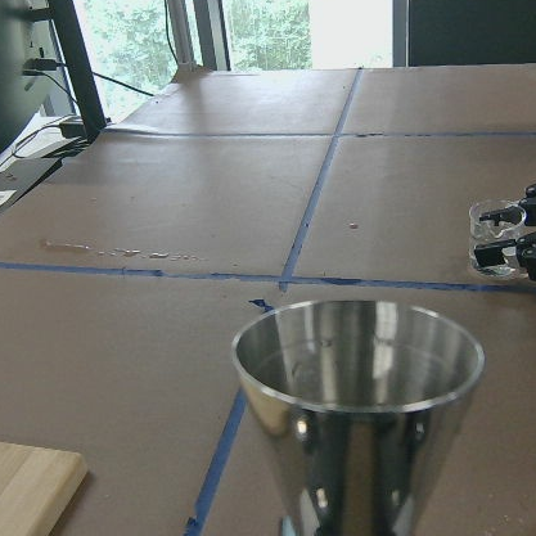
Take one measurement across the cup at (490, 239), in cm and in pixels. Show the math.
True size ≈ 4.6 cm
Opposite edges: (469, 239), (517, 239)
Size in the image = 517 - 469 = 48 px
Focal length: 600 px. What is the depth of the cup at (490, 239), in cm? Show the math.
Distance = focal length * true size / size in the image = 600 * 4.6 / 48 = 57.5 cm
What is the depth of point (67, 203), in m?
0.782
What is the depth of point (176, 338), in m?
0.523
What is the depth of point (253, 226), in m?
0.692
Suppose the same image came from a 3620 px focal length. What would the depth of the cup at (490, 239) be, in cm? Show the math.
Distance = focal length * true size / size in the image = 3620 * 4.6 / 48 = 346.9 cm
